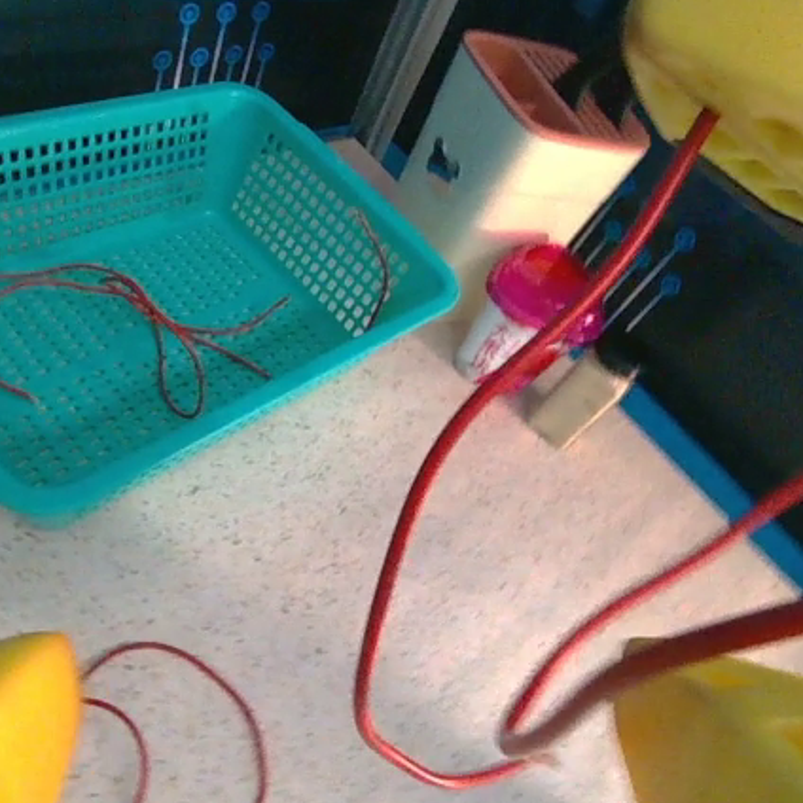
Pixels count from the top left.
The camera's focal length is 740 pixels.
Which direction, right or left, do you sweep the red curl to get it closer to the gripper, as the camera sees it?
Right
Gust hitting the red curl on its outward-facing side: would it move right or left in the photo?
Right
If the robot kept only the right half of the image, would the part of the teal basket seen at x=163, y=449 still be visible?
No
